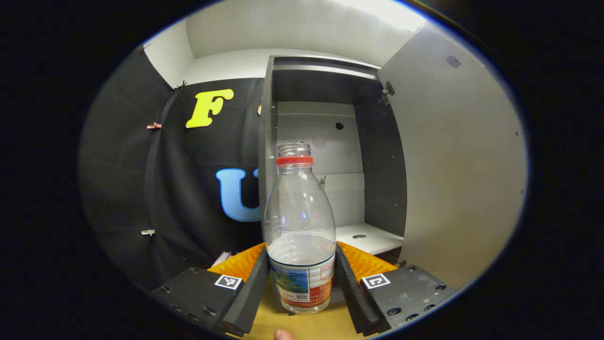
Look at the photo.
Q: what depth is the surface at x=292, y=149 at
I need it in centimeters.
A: 11.3 cm
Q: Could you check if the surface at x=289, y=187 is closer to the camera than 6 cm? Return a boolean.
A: false
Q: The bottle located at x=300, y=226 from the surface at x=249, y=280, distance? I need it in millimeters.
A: 56 mm
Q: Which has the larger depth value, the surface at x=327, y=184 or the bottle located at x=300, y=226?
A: the surface at x=327, y=184
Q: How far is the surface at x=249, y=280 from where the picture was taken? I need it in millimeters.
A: 68 mm
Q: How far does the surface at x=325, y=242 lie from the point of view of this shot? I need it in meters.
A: 0.098 m
